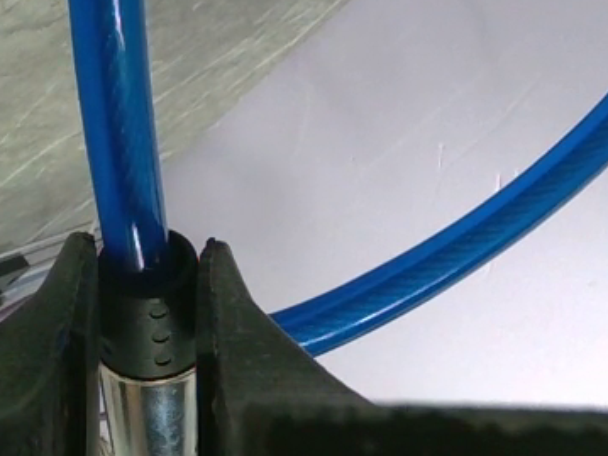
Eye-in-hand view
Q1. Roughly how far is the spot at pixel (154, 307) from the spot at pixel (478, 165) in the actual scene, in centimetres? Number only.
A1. 54.7

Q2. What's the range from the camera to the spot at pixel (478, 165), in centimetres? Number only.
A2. 62.2

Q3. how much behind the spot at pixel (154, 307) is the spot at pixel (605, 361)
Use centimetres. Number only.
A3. 52.9

